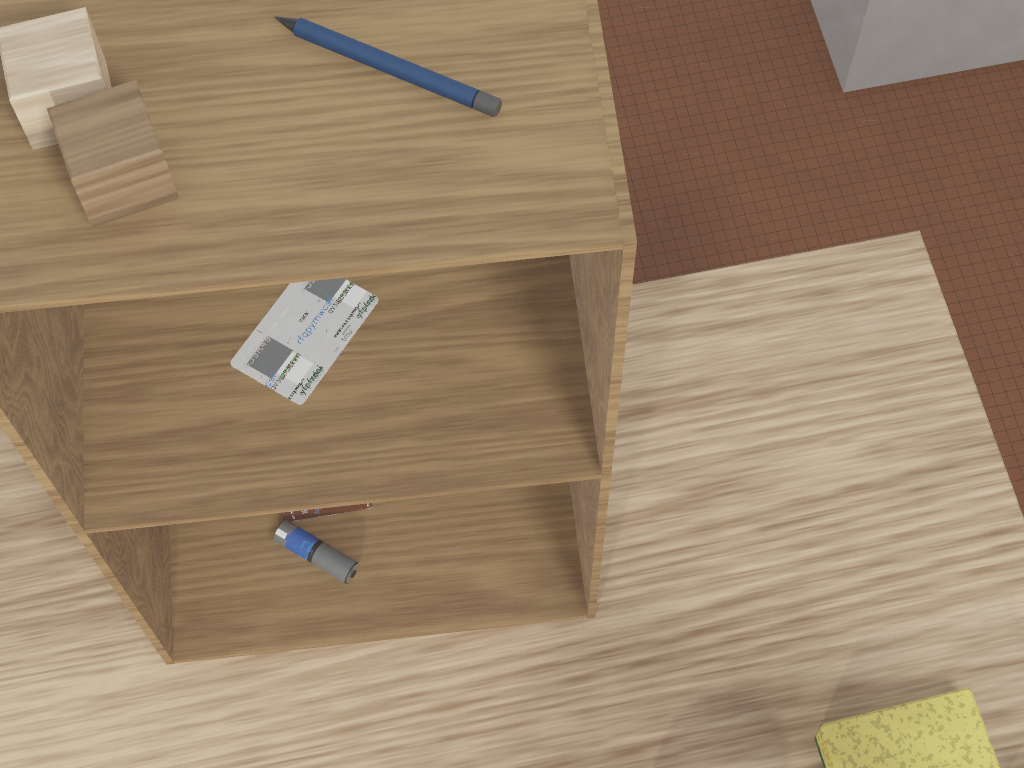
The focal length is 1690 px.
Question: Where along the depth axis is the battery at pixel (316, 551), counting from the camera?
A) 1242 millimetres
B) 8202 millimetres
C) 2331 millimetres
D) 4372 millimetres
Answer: A

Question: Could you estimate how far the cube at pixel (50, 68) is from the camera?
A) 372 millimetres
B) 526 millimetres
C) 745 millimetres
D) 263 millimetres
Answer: C

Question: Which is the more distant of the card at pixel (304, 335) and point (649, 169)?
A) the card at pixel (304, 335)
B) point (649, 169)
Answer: B

